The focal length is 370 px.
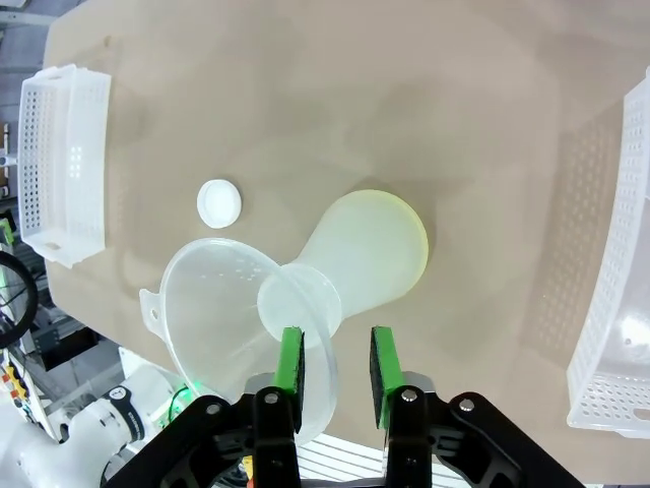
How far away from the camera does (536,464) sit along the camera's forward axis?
2.67 inches

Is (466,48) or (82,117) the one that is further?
(82,117)

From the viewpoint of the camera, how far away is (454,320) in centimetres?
33.1

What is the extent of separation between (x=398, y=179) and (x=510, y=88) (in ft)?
0.43

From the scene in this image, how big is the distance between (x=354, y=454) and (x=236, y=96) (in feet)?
1.96

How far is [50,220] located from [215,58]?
18.23 inches

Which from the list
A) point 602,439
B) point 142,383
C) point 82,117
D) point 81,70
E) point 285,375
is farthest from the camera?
point 142,383

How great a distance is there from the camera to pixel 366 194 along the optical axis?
1.051 feet

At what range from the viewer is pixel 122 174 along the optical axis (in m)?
0.45

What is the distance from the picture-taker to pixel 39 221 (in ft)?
1.74

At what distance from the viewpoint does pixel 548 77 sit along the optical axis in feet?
0.82

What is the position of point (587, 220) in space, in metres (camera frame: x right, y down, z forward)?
(0.227, -0.026, 0.265)

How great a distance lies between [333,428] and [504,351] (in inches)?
8.86

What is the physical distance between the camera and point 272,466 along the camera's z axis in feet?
0.24

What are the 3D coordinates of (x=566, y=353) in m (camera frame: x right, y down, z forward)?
(0.230, 0.100, 0.295)

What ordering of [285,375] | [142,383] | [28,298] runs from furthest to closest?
1. [142,383]
2. [28,298]
3. [285,375]

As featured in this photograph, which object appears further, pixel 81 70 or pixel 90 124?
pixel 90 124

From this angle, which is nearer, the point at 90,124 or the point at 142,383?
the point at 90,124

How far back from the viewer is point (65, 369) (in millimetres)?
2581

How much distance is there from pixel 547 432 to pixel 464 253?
0.748 feet

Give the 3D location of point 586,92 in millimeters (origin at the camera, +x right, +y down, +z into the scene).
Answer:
(222, -136, 240)

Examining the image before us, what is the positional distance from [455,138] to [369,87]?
0.297ft

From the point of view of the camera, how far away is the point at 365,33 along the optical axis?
29.9 centimetres
